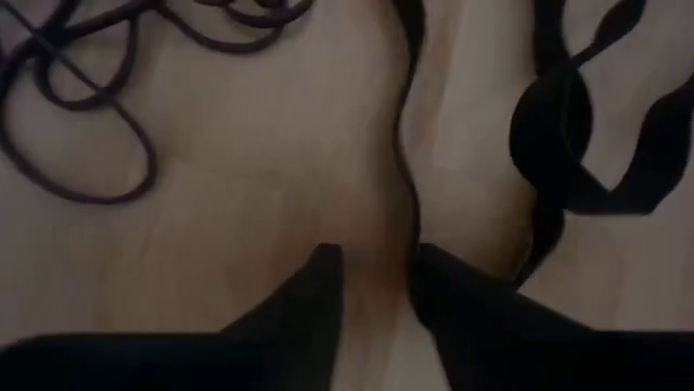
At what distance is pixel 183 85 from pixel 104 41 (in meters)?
0.02

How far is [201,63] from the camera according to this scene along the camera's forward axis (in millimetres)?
94

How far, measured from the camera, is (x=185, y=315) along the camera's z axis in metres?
0.10

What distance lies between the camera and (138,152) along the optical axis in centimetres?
9.2

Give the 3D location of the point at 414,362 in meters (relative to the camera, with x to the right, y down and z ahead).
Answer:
(0.020, 0.051, 0.109)

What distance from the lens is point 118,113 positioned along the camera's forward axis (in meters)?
0.09

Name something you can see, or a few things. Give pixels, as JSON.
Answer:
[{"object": "thin black rubber band", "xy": [415, 206]}]

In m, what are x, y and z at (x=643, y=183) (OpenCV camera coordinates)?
(0.090, -0.005, 0.106)

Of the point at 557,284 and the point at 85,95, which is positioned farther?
the point at 557,284

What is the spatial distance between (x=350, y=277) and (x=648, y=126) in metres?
0.11

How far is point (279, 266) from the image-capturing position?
0.10 meters

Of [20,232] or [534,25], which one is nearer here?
[20,232]

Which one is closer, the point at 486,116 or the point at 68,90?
the point at 68,90

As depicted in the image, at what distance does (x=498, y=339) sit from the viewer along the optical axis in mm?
61

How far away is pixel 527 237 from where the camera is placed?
11.3 cm

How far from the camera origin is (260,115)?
3.85 inches

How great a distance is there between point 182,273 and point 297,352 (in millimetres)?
57

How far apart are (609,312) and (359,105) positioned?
11.5cm
